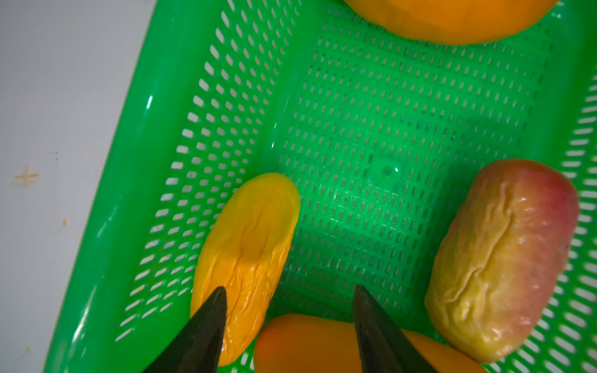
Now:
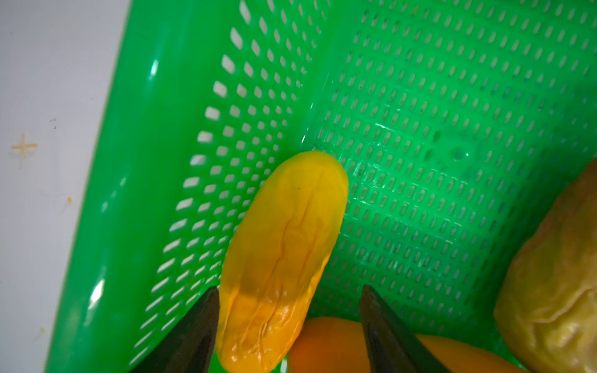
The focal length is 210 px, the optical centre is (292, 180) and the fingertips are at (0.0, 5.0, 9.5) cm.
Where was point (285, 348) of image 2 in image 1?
[248, 337]
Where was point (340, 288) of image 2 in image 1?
[301, 289]
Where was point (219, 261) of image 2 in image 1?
[193, 265]
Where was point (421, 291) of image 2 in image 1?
[370, 288]
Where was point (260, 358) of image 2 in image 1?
[225, 343]
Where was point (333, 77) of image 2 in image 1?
[288, 114]
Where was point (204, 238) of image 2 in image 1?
[179, 242]
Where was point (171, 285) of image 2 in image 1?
[150, 280]
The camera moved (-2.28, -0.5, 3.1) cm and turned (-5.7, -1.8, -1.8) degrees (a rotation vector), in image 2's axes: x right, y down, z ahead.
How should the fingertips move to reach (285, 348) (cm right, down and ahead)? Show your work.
Match in image 1: (248, 337)
Lens distortion: small
Without the rotation = (248, 337) rotated by (5.7, 1.8, 1.8) degrees = (253, 305)
Parallax in y = 305 − 348 = -43 px
Pixels from centre = 305 − 180 = 125 px
Depth = (focal length × move down − pixels from centre × move ahead) ÷ parallax = (210 × (-0.5) − 125 × 3.1) ÷ (-43) = (-105 − 387.5) ÷ (-43) = -492.5 ÷ (-43) = 11.5 cm
Right of the camera ≈ -0.3 cm
Down from the camera ≈ 8.6 cm
Offset = (right, down, depth) − fingertips = (-0.3, 8.6, 11.5) − (0.0, 5.0, 9.5) = (-0.3, 3.6, 2.0) cm
If I closed now, would that point be between the fingertips? no
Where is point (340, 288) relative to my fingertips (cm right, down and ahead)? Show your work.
Match in image 1: (301, 289)
Lens distortion: small
Without the rotation = (301, 289) rotated by (5.7, 1.8, 1.8) degrees = (304, 264)
Parallax in x = 304 − 340 = -36 px
Pixels from centre = 304 − 292 = 12 px
Depth = (focal length × move right − pixels from centre × move ahead) ÷ parallax = (210 × (-2.28) − 12 × 3.1) ÷ (-36) = (-478.8 − 37.2) ÷ (-36) = -516 ÷ (-36) = 14.3 cm
Right of the camera ≈ 3.3 cm
Down from the camera ≈ 6.9 cm
Offset = (right, down, depth) − fingertips = (3.3, 6.9, 14.3) − (0.0, 5.0, 9.5) = (3.3, 1.9, 4.8) cm
If I closed now, would that point be between the fingertips? no
